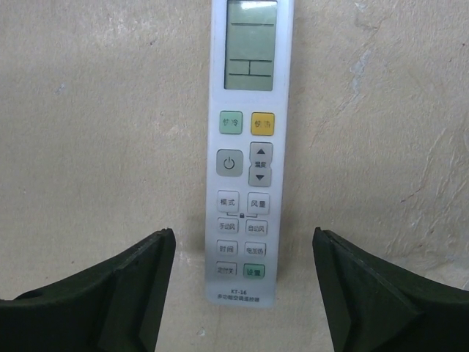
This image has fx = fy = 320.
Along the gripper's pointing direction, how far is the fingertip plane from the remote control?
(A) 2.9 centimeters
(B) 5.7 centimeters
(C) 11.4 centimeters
A
